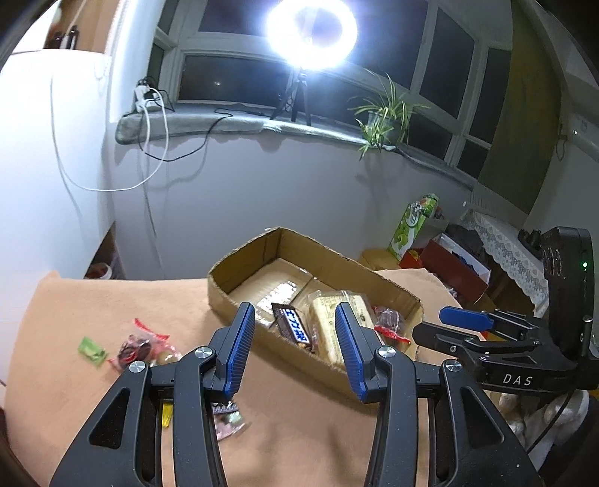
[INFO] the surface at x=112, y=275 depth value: 596mm.
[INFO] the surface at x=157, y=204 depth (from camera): 600mm.
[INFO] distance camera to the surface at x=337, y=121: 1312mm.
